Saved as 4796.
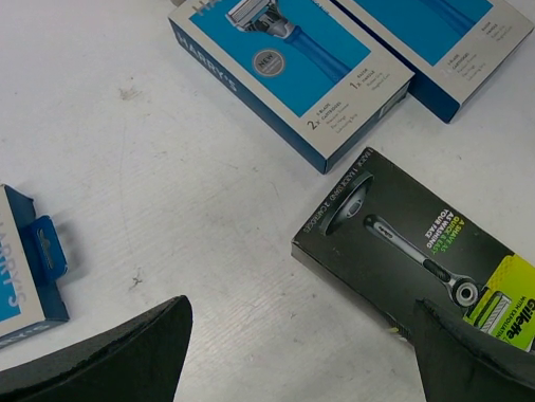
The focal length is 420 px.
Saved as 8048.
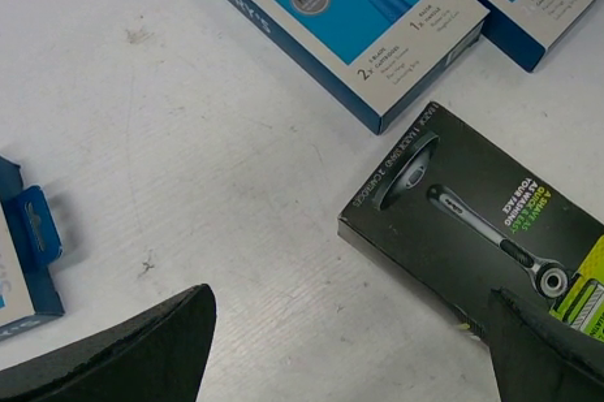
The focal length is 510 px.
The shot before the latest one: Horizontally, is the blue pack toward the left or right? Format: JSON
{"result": "left"}
